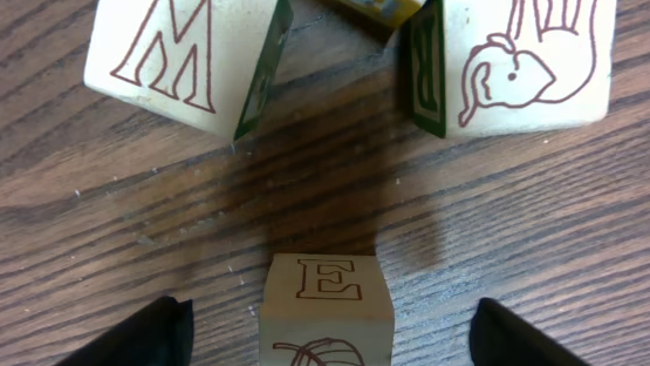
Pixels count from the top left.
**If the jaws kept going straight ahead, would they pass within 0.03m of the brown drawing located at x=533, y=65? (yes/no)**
no

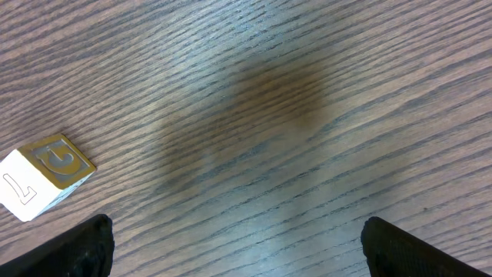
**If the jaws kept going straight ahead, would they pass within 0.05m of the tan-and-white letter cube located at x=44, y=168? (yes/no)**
no

